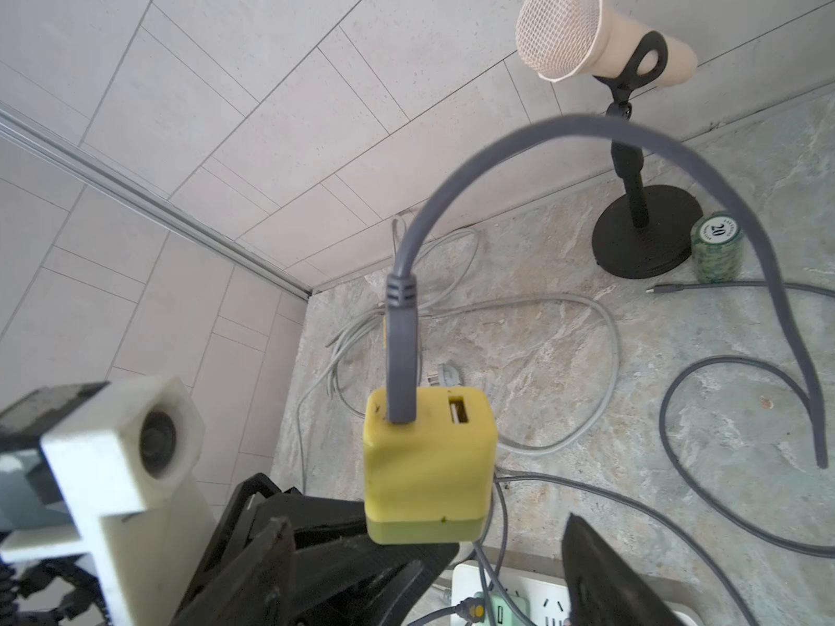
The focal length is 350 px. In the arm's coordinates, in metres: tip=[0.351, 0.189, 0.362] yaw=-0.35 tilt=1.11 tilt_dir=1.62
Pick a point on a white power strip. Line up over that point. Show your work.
White power strip: at (544, 590)
Where the gripper would land: (467, 533)
Gap right in the image ≈ -0.096 m (measured parallel to the ground, though from here the point appears right of the landing spot)
Gap up in the image ≈ -0.041 m
Image right, in the arm's axes = (cos(yaw), sin(yaw)) = (cos(-0.35), sin(-0.35)) = (0.939, -0.343)
Image up, in the arm's axes = (-sin(yaw), cos(yaw)) = (0.343, 0.939)
Move = gap right * image right + gap up * image up = -0.096 * (0.939, -0.343) + (-0.041) * (0.343, 0.939) = (-0.104, -0.006) m
Goal = tip + move = (0.351, 0.189) + (-0.104, -0.006) = (0.247, 0.183) m
Distance to move = sqrt((-0.104)^2 + (-0.006)^2) = 0.104 m
Lined up to begin with (within 0.02 m)? 0.104 >= 0.02, so no
